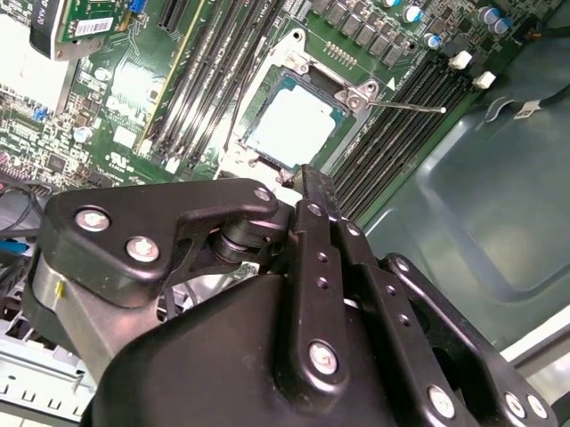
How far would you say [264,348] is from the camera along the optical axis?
2.76 inches

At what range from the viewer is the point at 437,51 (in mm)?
208

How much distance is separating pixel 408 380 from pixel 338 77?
0.192 meters

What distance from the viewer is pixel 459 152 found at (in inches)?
9.00

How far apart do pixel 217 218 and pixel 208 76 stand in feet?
0.489

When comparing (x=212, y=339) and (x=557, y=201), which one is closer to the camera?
(x=212, y=339)

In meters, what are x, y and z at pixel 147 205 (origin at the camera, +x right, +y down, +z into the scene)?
(-0.033, -0.001, 0.086)

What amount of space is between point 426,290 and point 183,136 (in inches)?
7.27

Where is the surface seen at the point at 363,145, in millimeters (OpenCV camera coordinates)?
(55, -45, 243)

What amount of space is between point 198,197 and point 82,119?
18.2cm

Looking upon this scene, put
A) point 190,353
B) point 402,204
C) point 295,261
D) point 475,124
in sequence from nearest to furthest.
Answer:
point 190,353, point 295,261, point 475,124, point 402,204

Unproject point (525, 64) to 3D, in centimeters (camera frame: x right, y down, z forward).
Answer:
(14.2, -8.6, 20.5)

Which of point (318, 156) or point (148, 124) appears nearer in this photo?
point (148, 124)

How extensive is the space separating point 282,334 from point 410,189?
207 mm

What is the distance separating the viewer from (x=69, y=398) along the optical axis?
26.5cm

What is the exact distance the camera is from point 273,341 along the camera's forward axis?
0.238 ft

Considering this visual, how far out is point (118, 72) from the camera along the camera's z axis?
22.1 centimetres

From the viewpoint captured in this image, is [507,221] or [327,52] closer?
[507,221]

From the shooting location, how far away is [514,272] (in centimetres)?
15.1

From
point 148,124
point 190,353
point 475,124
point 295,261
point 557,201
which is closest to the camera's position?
point 190,353

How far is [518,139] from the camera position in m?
0.189

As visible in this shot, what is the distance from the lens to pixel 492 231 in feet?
0.566
